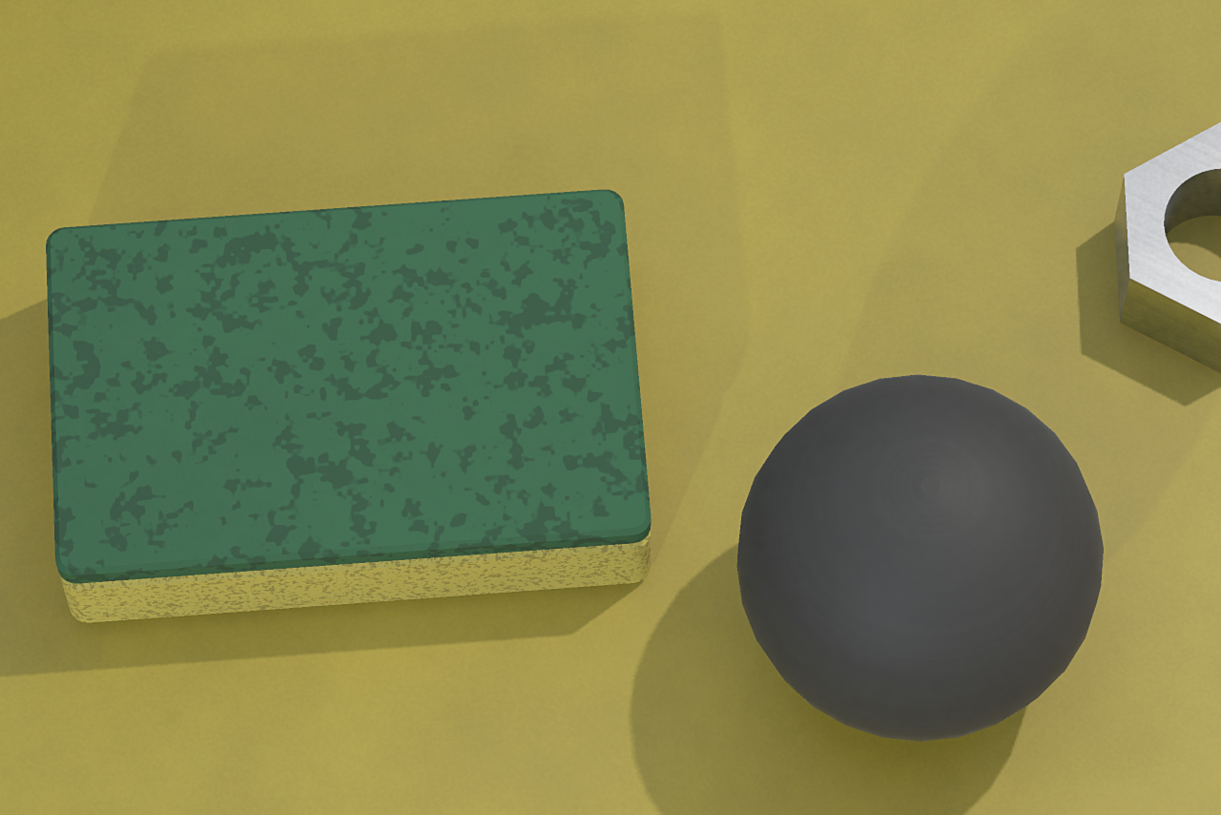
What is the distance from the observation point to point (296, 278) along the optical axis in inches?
34.57

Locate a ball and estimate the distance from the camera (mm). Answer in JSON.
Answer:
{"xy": [920, 557], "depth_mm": 814}

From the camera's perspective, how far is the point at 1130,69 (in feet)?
3.038

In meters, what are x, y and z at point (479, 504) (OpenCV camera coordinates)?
(-0.024, 0.018, 0.859)

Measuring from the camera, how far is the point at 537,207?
88.4 centimetres

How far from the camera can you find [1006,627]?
32.25 inches

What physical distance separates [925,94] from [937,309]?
0.156ft

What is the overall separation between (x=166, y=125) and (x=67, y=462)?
0.089 meters

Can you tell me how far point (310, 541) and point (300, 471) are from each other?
1.4 cm

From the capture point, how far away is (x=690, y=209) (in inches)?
35.97

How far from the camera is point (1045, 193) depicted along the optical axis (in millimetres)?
915

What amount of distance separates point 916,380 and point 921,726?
0.063 metres

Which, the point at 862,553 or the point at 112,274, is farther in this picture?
the point at 112,274

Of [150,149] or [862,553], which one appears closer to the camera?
[862,553]

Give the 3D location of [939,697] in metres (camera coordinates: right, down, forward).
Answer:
(0.058, 0.051, 0.824)

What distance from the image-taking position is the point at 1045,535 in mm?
821

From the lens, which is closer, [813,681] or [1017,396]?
[813,681]

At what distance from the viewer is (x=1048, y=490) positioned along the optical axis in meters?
0.825
